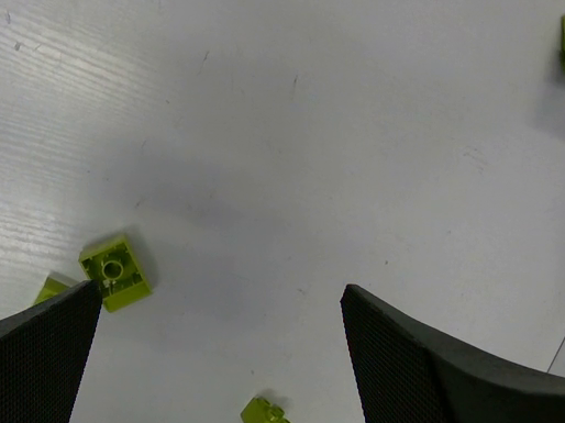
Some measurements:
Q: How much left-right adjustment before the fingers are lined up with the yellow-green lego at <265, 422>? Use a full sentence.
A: To line the gripper up with the yellow-green lego at <265, 422>, it needs to move 1.1 inches to the right.
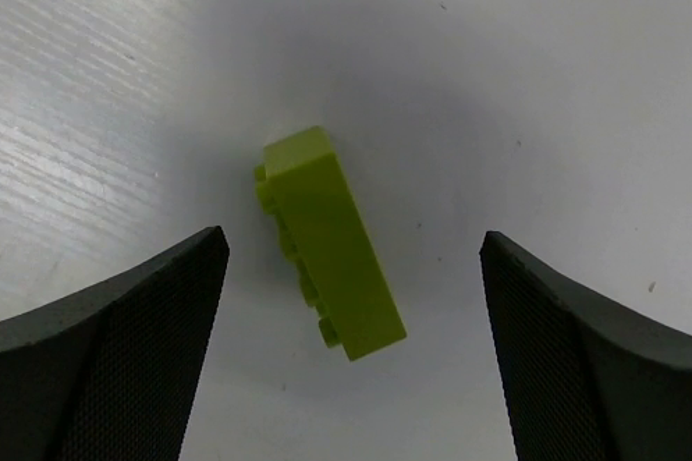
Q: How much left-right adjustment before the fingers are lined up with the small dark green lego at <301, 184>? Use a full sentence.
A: To line the gripper up with the small dark green lego at <301, 184>, it needs to move 0.5 inches to the left.
